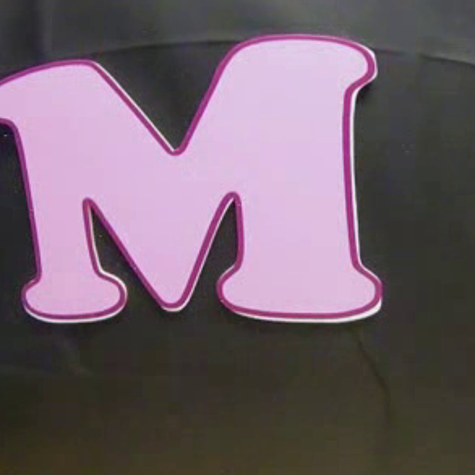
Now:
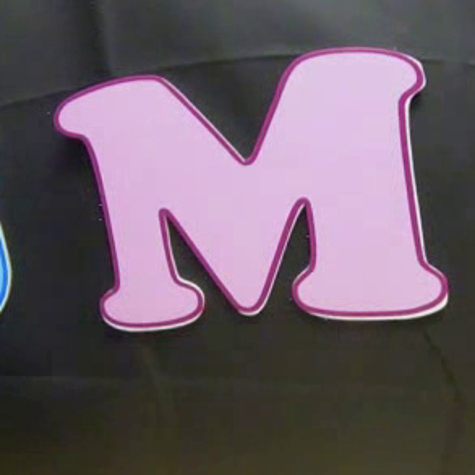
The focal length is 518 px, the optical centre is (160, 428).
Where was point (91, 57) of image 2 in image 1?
[27, 40]
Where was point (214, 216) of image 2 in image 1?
[139, 208]
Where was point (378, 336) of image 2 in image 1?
[306, 338]
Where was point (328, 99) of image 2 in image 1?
[267, 88]
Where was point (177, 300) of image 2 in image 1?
[99, 293]
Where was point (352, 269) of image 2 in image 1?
[281, 268]
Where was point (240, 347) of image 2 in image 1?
[163, 343]
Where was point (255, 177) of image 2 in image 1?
[183, 168]
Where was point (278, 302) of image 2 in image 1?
[201, 299]
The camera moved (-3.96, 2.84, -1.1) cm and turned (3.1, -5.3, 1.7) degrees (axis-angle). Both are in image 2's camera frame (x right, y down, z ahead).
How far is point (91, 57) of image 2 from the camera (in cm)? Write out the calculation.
In image 1: (27, 40)
Lens distortion: too large to triangulate
Depth: about 44.2 cm
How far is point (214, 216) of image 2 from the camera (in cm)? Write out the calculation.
In image 1: (139, 208)
Lens distortion: too large to triangulate
Depth: about 50.8 cm
